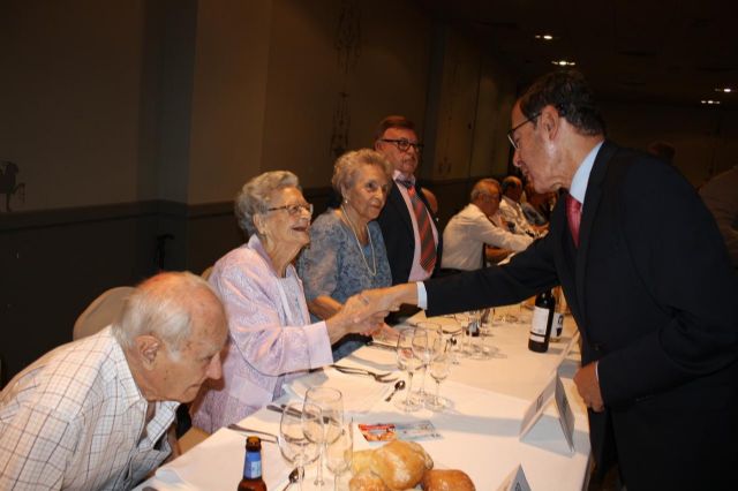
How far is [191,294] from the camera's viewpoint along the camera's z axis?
149cm

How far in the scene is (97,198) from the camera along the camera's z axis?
12.4ft

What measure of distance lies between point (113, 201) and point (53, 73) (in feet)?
2.84

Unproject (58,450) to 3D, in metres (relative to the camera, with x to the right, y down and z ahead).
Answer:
(-0.64, 0.42, 1.26)

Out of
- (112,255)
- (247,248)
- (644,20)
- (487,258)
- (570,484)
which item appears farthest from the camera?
(644,20)

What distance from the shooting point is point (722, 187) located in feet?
15.0

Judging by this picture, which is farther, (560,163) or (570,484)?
(560,163)

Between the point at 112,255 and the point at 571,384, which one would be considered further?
the point at 112,255

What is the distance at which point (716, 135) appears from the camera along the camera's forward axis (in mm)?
18391

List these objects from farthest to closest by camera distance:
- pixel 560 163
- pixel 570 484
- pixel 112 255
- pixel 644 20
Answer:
pixel 644 20, pixel 112 255, pixel 560 163, pixel 570 484

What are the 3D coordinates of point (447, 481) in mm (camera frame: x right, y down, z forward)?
(175, 521, 1342)

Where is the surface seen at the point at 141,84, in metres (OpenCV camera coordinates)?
(-1.50, -1.06, 3.99)

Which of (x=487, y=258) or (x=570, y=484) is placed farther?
(x=487, y=258)

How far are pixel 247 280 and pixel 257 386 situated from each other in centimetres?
38

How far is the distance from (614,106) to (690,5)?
42.8ft

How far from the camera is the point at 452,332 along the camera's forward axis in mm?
2420

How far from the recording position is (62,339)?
146 inches

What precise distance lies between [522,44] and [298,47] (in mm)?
6655

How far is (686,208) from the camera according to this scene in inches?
62.6

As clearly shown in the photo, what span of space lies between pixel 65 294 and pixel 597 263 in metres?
3.13

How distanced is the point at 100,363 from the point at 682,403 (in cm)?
156

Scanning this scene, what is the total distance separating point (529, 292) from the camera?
8.07ft

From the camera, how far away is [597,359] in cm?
189
